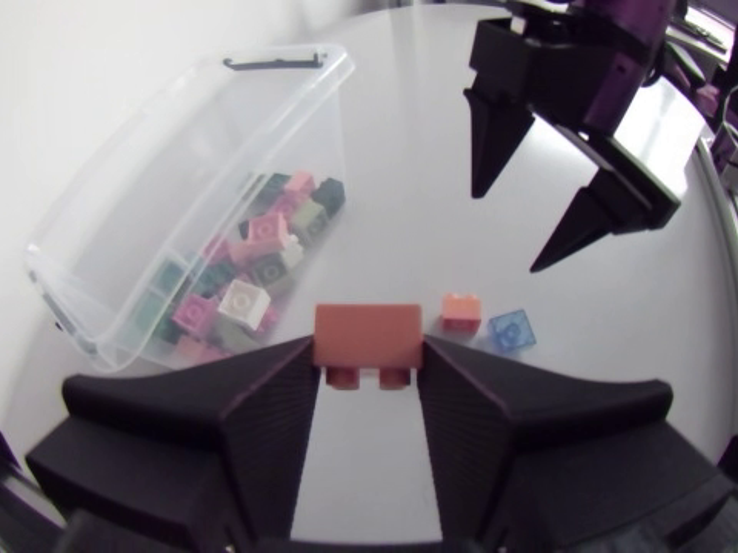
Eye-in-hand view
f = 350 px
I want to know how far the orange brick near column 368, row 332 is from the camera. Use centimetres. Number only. 9.7
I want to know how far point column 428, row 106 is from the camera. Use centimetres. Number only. 46.2
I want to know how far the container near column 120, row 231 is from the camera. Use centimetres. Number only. 26.3
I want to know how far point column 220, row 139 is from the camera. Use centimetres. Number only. 34.8
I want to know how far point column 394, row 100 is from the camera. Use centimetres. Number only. 48.1
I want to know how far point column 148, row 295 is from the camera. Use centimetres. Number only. 14.1
